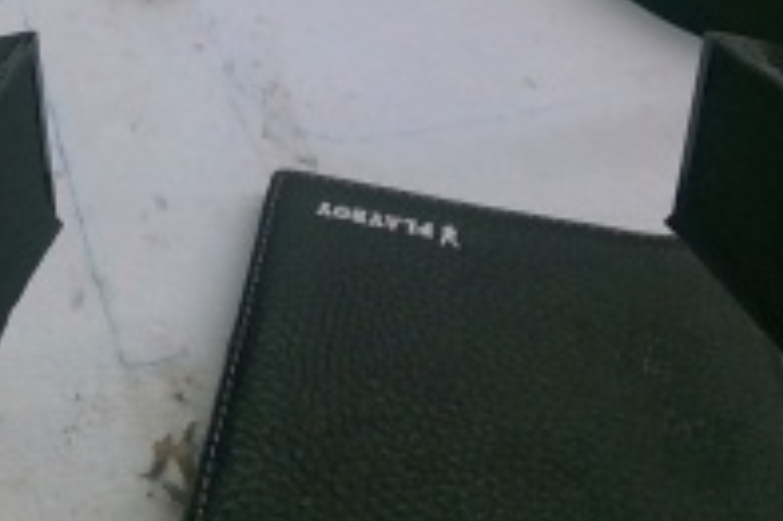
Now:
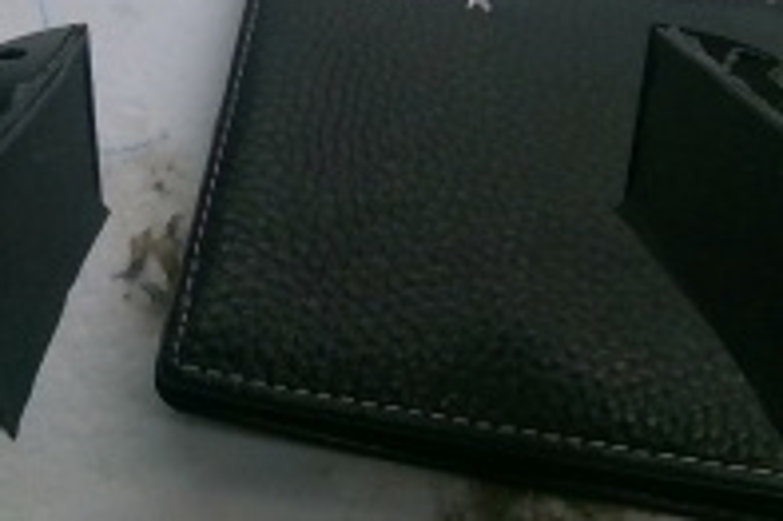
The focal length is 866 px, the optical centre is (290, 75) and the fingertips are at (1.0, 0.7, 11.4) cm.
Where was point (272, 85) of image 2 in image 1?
[276, 310]
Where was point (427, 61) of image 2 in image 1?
[405, 292]
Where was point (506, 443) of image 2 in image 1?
out of view
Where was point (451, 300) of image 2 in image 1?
[420, 502]
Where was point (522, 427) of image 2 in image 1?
out of view
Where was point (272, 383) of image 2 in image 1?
out of view
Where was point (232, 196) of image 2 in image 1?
[241, 407]
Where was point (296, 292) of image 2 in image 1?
[292, 492]
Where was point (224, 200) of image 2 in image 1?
[235, 411]
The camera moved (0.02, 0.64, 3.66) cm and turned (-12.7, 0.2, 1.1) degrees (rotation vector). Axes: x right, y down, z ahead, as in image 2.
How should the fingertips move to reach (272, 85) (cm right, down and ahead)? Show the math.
Same point in image 1: (276, 310)
Lens distortion: small
With the camera's turn undone = (276, 310) rotated by (12.7, -0.2, -1.1) degrees = (276, 113)
Shift in y = 113 - 85 = 28 px
Pixels from centre = 113 - 75 = 38 px
Depth = (focal length * move down - pixels from centre * move ahead) / shift = (866 * 0.64 - 38 * 3.66) / 28 = (554.24 - 139.08) / 28 = 415.16 / 28 = 14.8 cm
Right of the camera = (x - centre x) * depth / focal length = (272 - 290) * 14.8 / 866 = -0.3 cm
Down from the camera = (y - centre y) * depth / focal length = (85 - 75) * 14.8 / 866 = 0.2 cm
Offset = (right, down, depth) - fingertips = (-0.3, 0.2, 14.8) - (1.0, 0.7, 11.4) = (-1.3, -0.5, 3.4) cm
Would the fingertips close on that exact spot? no
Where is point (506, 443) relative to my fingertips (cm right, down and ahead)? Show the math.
Same point in image 1: out of view, so can't triangulate
Depth: about 11.9 cm
Right of the camera = (x - centre x) * depth / focal length = (506 - 290) * 11.9 / 866 = 3.0 cm
Down from the camera = (y - centre y) * depth / focal length = (443 - 75) * 11.9 / 866 = 5.1 cm
Offset = (right, down, depth) - fingertips = (3.0, 5.1, 11.9) - (1.0, 0.7, 11.4) = (2.0, 4.4, 0.5) cm
Would the fingertips close on that exact spot? no
